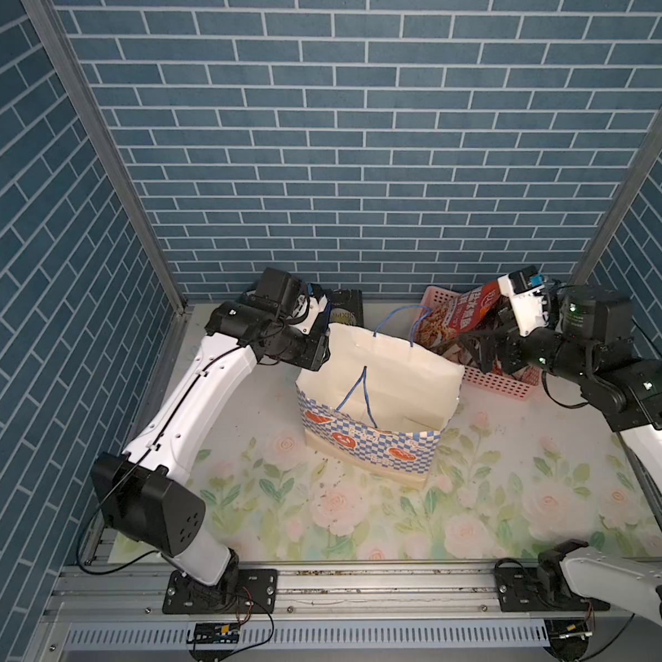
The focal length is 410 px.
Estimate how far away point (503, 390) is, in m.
1.012
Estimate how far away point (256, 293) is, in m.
0.602
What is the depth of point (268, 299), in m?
0.598
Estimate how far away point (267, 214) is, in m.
1.044
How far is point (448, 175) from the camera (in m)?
0.966
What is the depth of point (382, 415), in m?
0.979
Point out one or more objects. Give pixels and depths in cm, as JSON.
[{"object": "aluminium corner frame post", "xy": [118, 161], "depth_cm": 92.0}]
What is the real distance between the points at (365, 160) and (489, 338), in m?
0.581
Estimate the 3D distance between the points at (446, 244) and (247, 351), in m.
0.767
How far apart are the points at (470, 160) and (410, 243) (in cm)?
26.3
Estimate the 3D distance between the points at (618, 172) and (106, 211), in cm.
119.0
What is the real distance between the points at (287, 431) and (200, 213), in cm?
59.7
